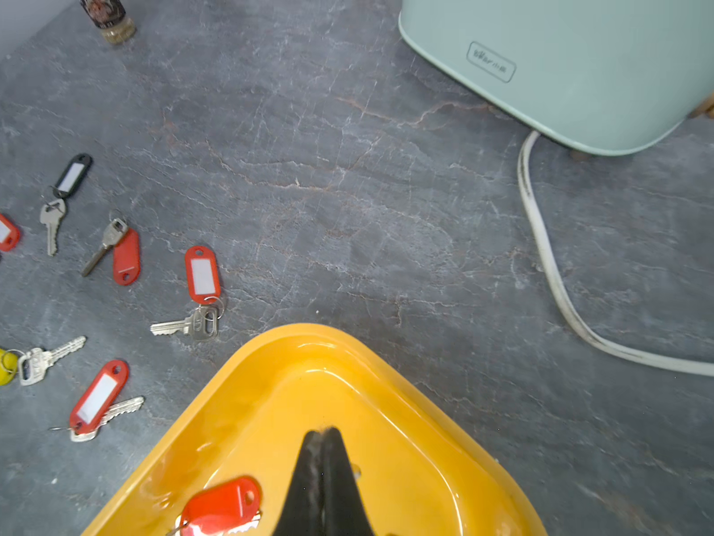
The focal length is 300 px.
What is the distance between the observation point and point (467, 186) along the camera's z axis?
253mm

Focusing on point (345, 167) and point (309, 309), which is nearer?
point (309, 309)

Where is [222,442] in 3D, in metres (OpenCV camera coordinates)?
(-0.084, 0.101, 0.178)

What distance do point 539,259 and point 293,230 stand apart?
18.4 centimetres

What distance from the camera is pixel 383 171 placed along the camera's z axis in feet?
0.849

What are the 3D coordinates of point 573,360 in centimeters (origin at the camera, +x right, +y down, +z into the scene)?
(13.6, 5.5, 21.0)

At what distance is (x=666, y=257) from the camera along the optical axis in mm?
234

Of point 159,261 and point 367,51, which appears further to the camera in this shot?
point 367,51

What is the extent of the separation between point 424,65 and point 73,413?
39.7cm

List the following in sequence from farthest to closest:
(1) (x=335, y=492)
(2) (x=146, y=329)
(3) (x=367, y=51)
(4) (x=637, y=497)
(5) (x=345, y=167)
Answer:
(3) (x=367, y=51), (5) (x=345, y=167), (2) (x=146, y=329), (4) (x=637, y=497), (1) (x=335, y=492)

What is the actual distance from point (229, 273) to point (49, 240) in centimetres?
17.3

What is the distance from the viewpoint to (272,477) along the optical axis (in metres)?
0.181

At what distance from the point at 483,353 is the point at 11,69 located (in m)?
0.577

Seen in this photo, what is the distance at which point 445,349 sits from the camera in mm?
211

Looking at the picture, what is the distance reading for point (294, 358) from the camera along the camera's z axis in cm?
18.5

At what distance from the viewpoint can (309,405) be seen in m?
0.194

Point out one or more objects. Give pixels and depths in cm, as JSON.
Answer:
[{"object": "red-tagged key", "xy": [221, 506], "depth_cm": 17.2}]

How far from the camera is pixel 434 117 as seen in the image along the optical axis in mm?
277
